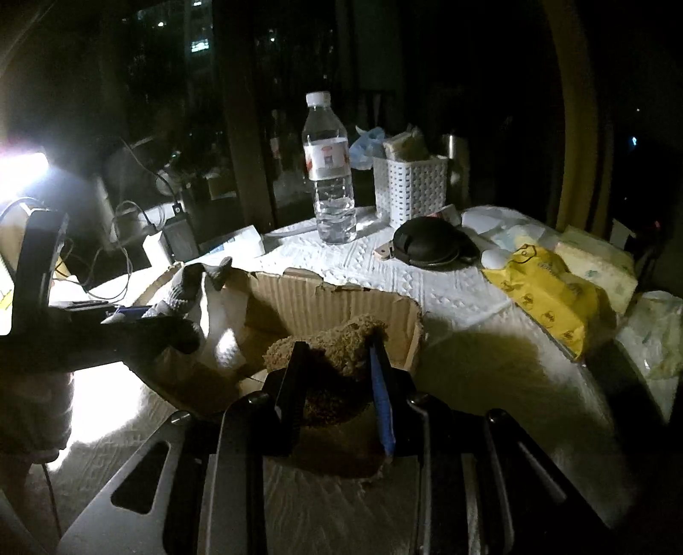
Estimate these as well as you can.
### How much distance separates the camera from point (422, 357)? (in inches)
8.5 in

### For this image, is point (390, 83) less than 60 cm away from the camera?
yes

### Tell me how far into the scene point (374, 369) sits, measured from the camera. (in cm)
10.4 cm

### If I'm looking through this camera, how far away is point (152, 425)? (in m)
0.167 m

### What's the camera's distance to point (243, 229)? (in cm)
42.4 cm

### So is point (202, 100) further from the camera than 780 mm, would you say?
no

